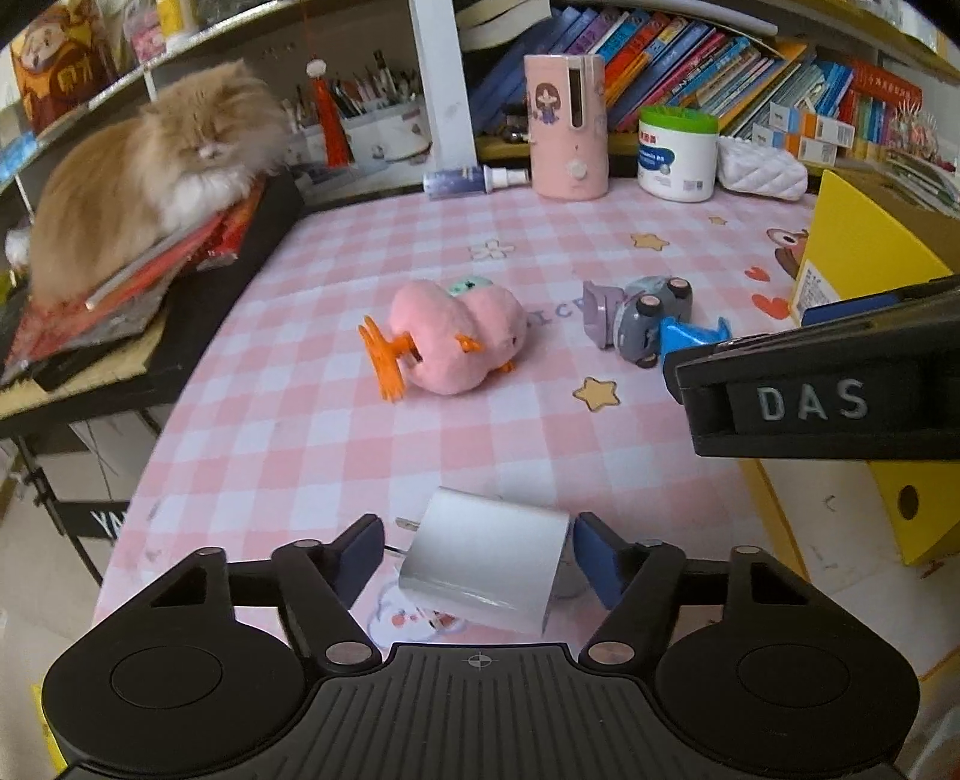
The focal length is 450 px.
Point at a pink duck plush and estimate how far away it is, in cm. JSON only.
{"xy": [448, 342], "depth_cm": 21.6}
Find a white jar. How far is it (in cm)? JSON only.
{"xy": [678, 139], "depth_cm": 36.3}
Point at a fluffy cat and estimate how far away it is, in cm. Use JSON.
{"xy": [155, 174], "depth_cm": 32.8}
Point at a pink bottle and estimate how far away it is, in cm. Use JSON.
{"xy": [564, 85], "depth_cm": 33.4}
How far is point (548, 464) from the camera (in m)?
0.213
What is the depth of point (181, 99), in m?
0.290
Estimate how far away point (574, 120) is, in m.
0.360
